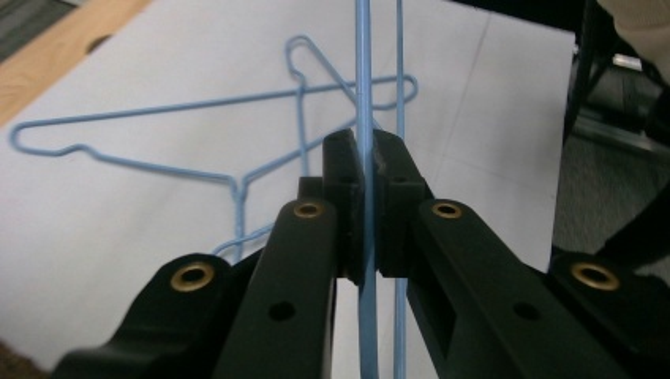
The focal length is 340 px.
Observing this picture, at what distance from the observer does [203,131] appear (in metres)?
0.33

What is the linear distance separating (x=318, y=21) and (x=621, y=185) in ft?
3.89

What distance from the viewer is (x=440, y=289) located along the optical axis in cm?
7.3

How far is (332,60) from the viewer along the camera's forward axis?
1.262 feet

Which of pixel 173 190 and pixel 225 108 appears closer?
pixel 173 190

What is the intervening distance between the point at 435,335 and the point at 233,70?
14.28 inches

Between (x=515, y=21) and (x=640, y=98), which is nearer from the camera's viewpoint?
(x=515, y=21)

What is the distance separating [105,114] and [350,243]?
341 mm

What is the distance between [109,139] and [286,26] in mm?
232

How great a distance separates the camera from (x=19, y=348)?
23.2 cm

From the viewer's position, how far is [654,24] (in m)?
0.24

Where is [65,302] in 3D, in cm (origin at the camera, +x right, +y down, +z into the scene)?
(-19.7, 8.2, 24.8)

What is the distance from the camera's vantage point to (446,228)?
0.239 feet

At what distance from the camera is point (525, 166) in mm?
328

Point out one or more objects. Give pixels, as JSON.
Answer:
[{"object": "blue hanger", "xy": [364, 79]}]

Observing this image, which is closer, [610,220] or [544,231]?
[544,231]

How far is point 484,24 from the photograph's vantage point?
42.6cm

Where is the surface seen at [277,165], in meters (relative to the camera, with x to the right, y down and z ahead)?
(-0.053, -0.023, 0.315)
